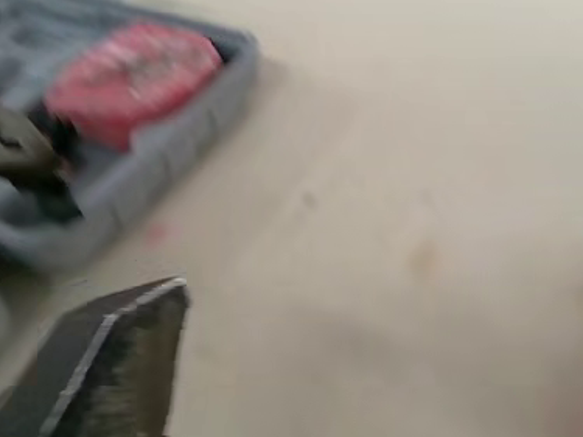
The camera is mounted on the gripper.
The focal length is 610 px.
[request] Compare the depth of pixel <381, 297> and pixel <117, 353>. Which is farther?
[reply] Pixel <381, 297>
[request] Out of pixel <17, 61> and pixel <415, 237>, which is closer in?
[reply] Pixel <415, 237>
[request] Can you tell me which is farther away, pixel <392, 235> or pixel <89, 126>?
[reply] Pixel <89, 126>
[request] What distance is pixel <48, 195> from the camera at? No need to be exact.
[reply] 19 cm
